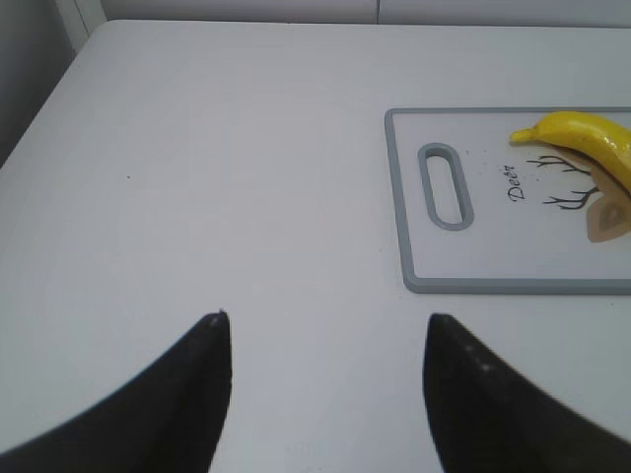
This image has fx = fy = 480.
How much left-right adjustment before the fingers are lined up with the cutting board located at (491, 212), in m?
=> Best guess: 0.151 metres to the right.
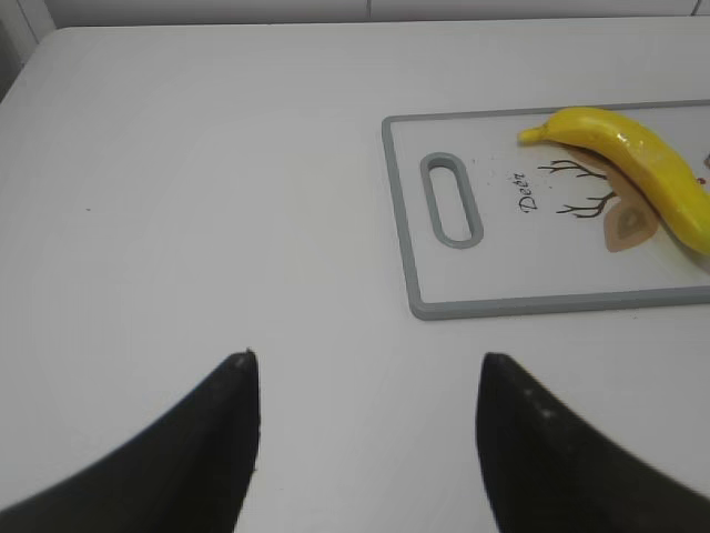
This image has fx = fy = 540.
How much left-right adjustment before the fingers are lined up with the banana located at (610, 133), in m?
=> Best guess: 0.211 metres to the right.
